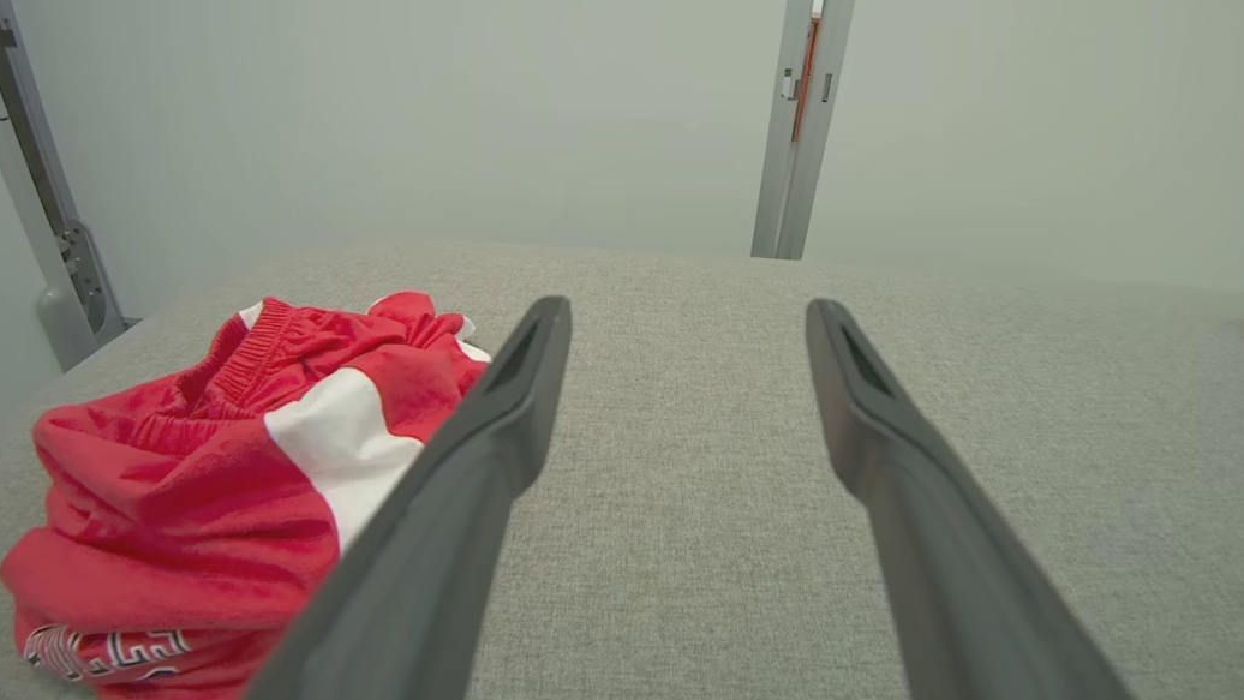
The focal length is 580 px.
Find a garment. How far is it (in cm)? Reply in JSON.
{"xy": [223, 471], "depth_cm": 18.2}
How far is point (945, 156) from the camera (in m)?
0.799
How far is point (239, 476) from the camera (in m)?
0.185
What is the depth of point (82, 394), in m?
0.325
